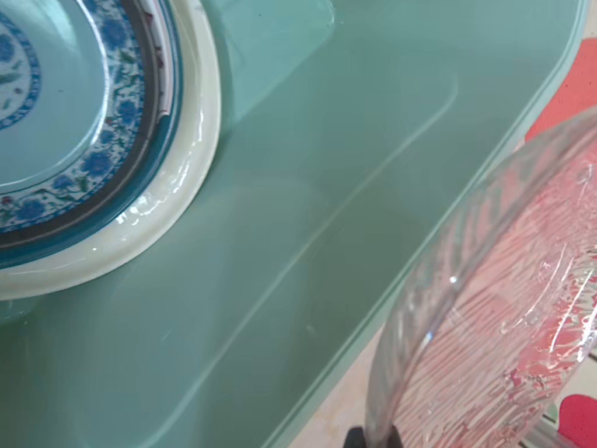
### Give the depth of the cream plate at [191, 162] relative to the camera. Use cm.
24.5

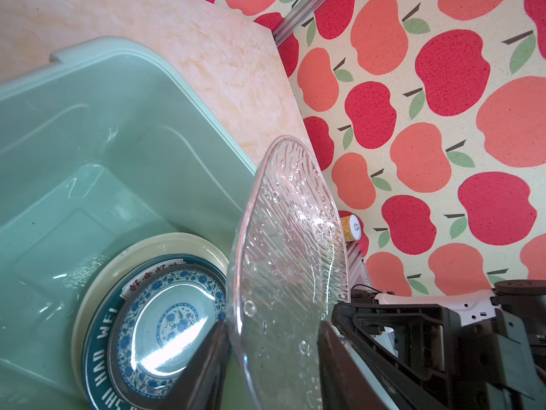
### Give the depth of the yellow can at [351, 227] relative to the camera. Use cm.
69.6

